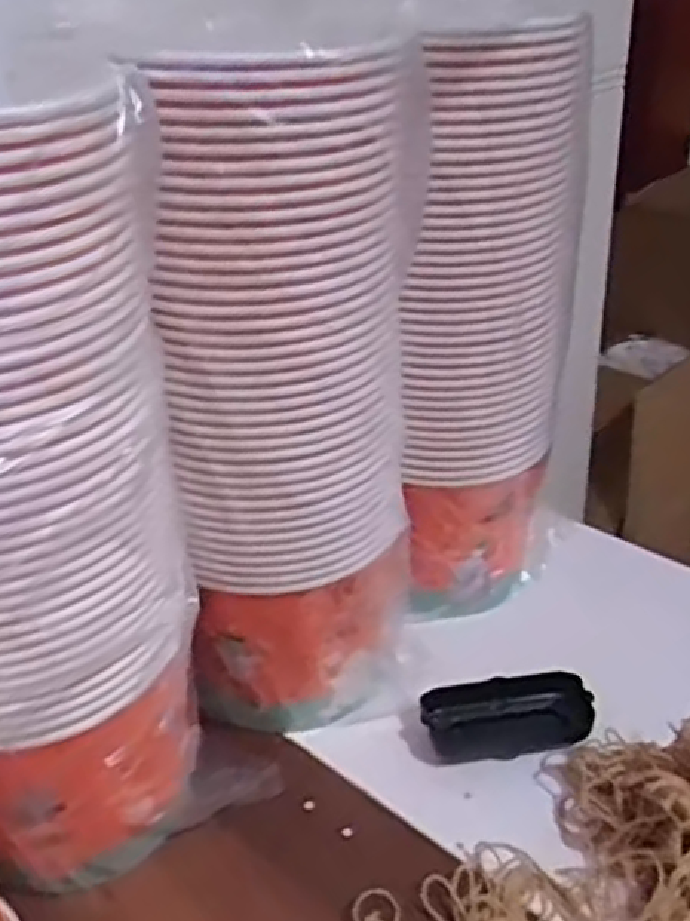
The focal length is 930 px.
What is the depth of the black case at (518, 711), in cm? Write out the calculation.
Opposite edges: (426, 728), (593, 698)
Actual size ≈ 11.3 cm
Size in the image = √((593 - 426)² + (728 - 698)²) = 170 px
Distance from the camera = focal length × actual size / size in the image = 930 × 11.3 / 170 = 61.8 cm
